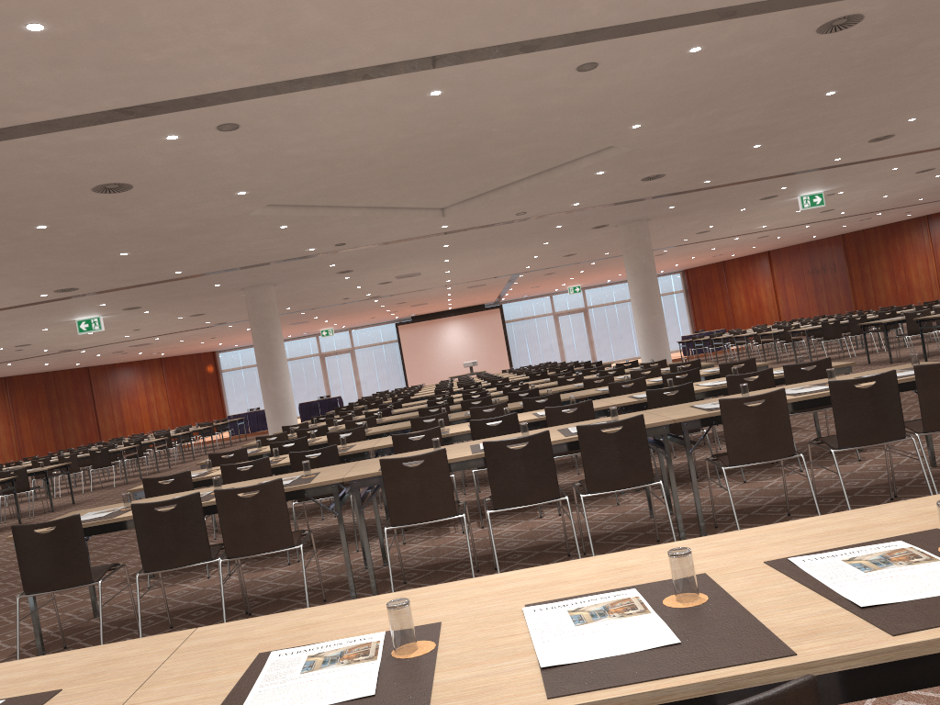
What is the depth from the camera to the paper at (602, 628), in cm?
181.2
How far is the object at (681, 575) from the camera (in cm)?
187.1
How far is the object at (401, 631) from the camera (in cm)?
185.3
